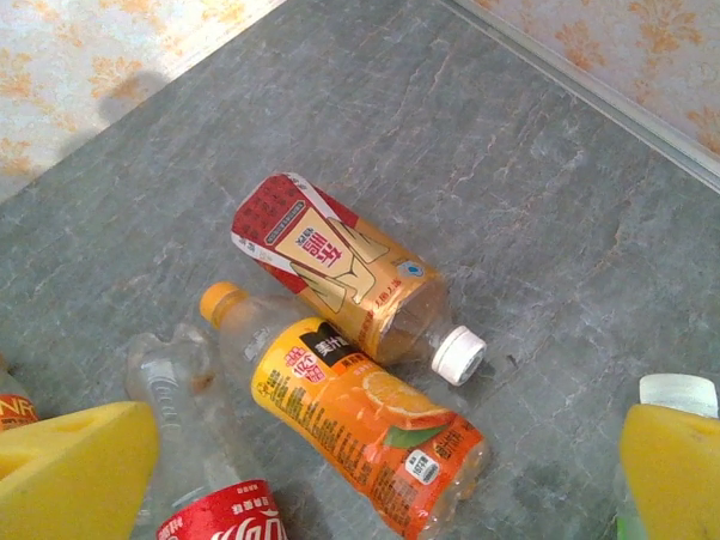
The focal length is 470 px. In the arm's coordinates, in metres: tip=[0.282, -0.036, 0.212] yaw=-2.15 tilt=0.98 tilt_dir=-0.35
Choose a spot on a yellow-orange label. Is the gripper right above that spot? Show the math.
Yellow-orange label: pixel (360, 425)
Where the gripper would land: (500, 470)
Gap right in the picture ≈ -0.060 m
Gap up in the picture ≈ 0.018 m
Picture right, in the arm's axes = (cos(yaw), sin(yaw)) = (cos(-2.15), sin(-2.15)) = (-0.547, -0.837)
Picture up, in the arm's axes = (-sin(yaw), cos(yaw)) = (0.837, -0.547)
Move = gap right × picture right + gap up × picture up = -0.060 × (-0.547, -0.837) + 0.018 × (0.837, -0.547) = (0.048, 0.040) m
New position = tip + move = (0.282, -0.036) + (0.048, 0.040) = (0.330, 0.004) m
Length of the move = √(0.048² + 0.040²) = 0.062 m
Lined up (within 0.02 m)? 0.062 ≥ 0.02, so no
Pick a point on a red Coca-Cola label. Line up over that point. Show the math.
Red Coca-Cola label: pixel (229, 520)
Where the gripper would land: (500, 470)
Gap right in the picture ≈ -0.132 m
Gap up in the picture ≈ -0.024 m
Picture right, in the arm's axes = (cos(yaw), sin(yaw)) = (cos(-2.15), sin(-2.15)) = (-0.547, -0.837)
Picture up, in the arm's axes = (-sin(yaw), cos(yaw)) = (0.837, -0.547)
Move = gap right × picture right + gap up × picture up = -0.132 × (-0.547, -0.837) + (-0.024) × (0.837, -0.547) = (0.052, 0.124) m
New position = tip + move = (0.282, -0.036) + (0.052, 0.124) = (0.334, 0.088) m
Length of the move = √(0.052² + 0.124²) = 0.134 m
Lined up before moving (within 0.02 m)? 0.134 ≥ 0.02, so no
